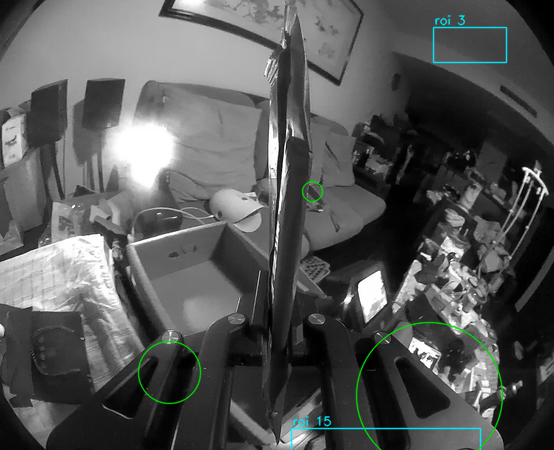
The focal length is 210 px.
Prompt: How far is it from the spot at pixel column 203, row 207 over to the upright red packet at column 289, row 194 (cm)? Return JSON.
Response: {"result_cm": 84.8}

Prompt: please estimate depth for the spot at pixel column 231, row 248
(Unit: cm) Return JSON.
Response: {"result_cm": 47.7}

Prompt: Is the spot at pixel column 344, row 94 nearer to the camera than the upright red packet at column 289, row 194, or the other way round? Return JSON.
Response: {"result": "upright red packet at column 289, row 194"}

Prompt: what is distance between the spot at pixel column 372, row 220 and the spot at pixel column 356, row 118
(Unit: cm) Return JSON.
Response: {"result_cm": 134.6}

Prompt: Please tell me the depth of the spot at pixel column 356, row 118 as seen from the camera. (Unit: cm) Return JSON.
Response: {"result_cm": 214.5}

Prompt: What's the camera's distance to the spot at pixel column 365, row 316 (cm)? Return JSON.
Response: {"result_cm": 17.3}

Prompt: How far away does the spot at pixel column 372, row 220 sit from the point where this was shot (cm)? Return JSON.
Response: {"result_cm": 154.4}

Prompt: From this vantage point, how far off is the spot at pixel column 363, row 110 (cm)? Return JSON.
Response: {"result_cm": 215.4}

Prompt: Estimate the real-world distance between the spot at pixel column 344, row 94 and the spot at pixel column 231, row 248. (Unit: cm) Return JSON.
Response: {"result_cm": 203.4}

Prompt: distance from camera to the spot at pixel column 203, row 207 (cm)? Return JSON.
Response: {"result_cm": 85.4}

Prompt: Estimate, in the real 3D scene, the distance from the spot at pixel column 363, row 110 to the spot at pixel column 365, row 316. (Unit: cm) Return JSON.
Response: {"result_cm": 265.2}

